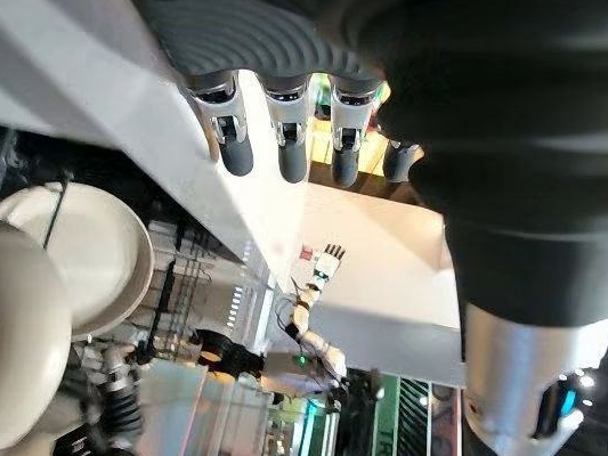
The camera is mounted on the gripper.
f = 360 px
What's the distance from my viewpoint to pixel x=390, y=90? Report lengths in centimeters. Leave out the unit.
7.6
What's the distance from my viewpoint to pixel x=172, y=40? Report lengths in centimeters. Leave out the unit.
9.3
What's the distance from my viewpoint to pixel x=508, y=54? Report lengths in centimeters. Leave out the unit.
5.8
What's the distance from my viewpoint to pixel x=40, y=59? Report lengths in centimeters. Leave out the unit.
14.8
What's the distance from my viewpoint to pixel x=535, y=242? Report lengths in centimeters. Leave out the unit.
7.4
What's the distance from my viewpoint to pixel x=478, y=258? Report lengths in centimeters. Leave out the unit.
8.6
